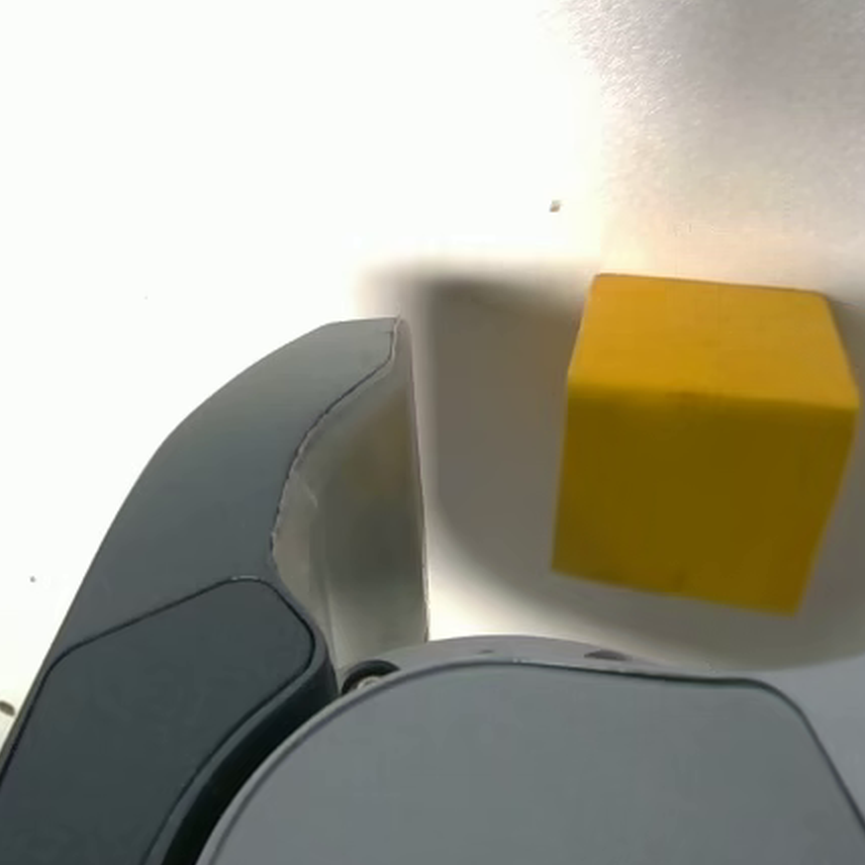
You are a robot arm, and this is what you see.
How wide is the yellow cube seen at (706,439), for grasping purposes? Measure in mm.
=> 39 millimeters
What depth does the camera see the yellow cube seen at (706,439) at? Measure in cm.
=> 11.4 centimeters
